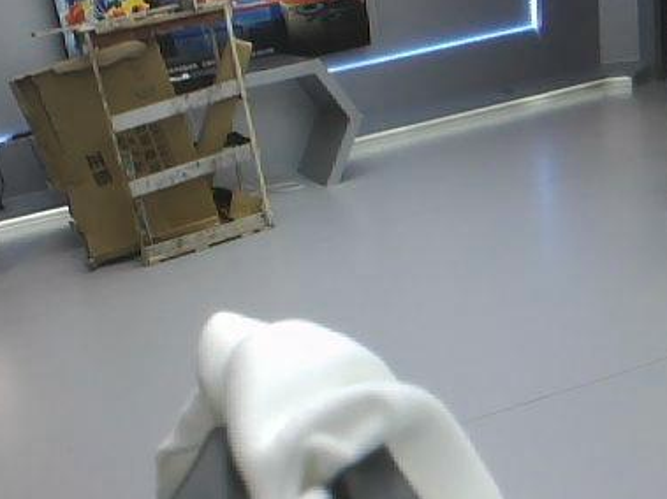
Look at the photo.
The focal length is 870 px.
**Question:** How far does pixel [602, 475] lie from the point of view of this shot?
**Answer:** Around 6.3 ft.

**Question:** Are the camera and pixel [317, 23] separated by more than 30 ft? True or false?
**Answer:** False.

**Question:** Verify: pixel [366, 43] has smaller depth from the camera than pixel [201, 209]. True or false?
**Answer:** False.

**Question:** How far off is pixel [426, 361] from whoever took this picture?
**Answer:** Around 8.4 ft.

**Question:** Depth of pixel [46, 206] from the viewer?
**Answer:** Around 15.1 ft.

